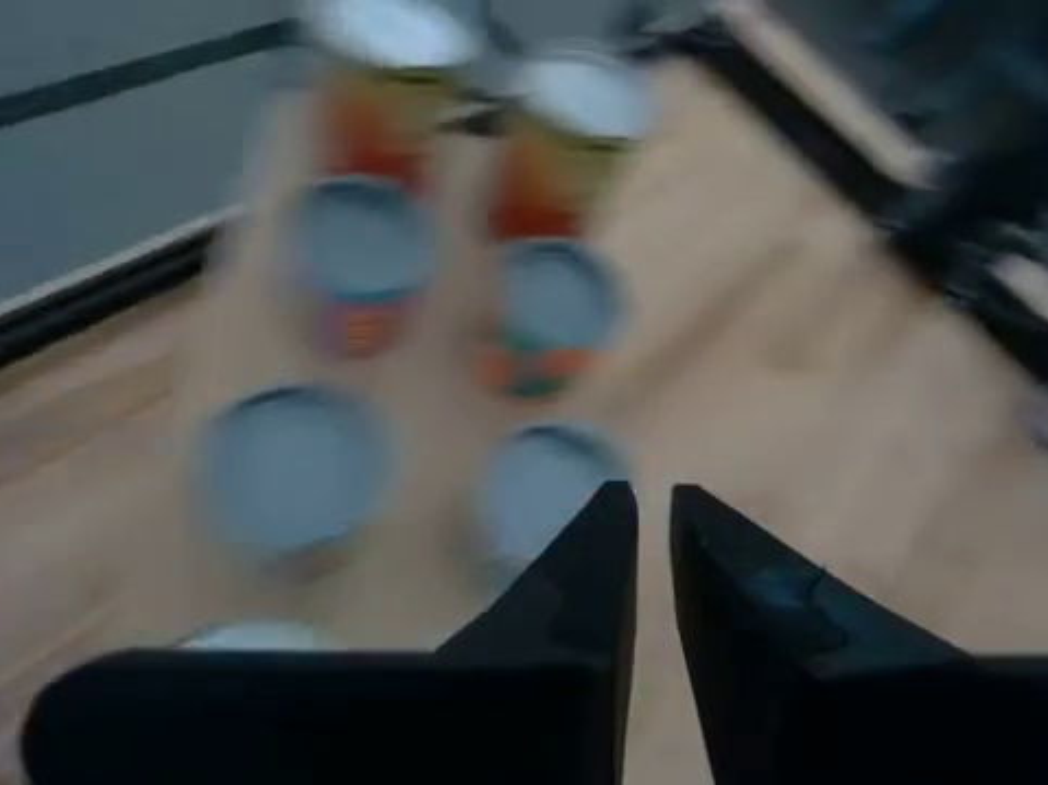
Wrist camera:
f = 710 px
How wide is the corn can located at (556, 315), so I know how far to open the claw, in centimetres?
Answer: 5.5
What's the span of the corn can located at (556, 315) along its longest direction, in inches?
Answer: 3.1
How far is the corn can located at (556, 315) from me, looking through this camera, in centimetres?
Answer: 32.0
